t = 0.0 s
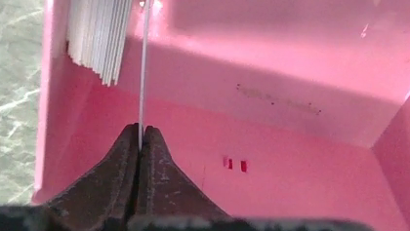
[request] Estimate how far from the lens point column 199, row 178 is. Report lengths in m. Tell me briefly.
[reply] Approximately 0.172 metres.
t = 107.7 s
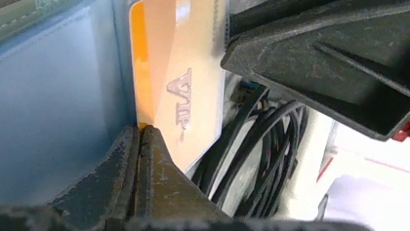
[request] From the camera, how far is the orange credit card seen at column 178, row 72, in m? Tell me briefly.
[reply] Maybe 0.160 metres.
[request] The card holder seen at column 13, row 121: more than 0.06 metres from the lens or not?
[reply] Yes.
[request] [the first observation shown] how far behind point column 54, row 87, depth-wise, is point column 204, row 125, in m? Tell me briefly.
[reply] by 0.071 metres
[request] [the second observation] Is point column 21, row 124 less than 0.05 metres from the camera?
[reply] No.
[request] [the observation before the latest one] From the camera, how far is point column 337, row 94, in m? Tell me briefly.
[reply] Looks like 0.200 metres.
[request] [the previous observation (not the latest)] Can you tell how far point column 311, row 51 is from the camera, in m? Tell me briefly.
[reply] 0.186 metres from the camera.
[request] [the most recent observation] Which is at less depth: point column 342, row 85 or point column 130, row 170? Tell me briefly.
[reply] Should be point column 130, row 170.
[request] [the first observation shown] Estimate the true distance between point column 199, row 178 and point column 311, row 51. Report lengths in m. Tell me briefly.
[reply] approx 0.073 metres
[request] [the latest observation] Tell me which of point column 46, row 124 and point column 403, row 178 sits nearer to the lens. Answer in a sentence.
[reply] It's point column 46, row 124.
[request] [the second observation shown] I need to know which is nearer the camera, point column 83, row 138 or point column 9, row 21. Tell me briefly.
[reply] Closer: point column 9, row 21
